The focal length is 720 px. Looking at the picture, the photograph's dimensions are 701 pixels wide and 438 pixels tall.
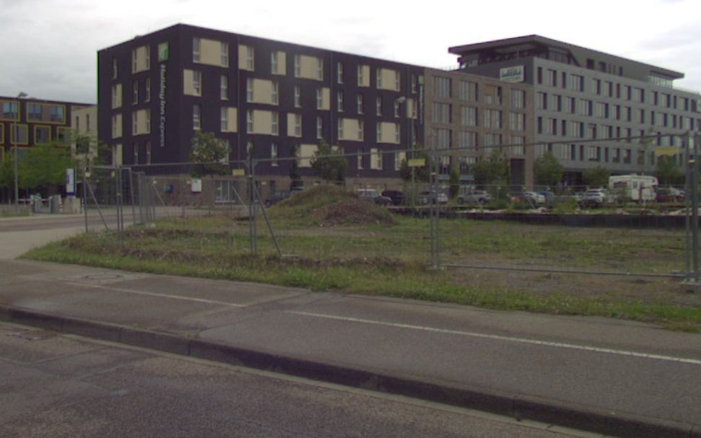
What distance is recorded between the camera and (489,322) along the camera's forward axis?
8.23 metres

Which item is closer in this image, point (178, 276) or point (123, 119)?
point (178, 276)

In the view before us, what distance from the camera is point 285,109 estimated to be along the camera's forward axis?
7275 cm

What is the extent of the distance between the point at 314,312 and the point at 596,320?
303cm

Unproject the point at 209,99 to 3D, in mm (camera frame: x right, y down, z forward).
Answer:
(-13105, -10826, 65626)

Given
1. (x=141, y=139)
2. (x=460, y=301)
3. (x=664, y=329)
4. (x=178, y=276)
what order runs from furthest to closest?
(x=141, y=139) → (x=178, y=276) → (x=460, y=301) → (x=664, y=329)

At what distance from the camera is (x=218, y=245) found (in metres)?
21.2

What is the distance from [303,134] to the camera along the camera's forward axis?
7492 cm

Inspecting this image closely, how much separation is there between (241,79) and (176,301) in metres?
61.0

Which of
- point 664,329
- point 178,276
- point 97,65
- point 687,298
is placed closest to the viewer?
point 664,329

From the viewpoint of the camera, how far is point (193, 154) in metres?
52.7

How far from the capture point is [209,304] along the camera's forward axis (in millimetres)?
9398

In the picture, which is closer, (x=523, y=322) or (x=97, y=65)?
(x=523, y=322)

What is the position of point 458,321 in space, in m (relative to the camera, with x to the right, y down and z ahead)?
(1.14, 1.08, 8.22)

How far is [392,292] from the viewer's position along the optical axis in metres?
10.0

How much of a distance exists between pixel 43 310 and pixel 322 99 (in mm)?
69184

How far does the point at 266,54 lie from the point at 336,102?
10.5 m

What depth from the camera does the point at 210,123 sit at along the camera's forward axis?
6575 cm

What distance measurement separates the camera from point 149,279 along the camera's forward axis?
38.8 ft

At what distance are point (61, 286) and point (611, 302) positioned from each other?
813 cm

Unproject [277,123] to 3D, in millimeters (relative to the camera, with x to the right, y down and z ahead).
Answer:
(-7388, -9372, 72026)

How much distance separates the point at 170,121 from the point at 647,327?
197 ft

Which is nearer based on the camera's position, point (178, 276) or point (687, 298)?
point (687, 298)
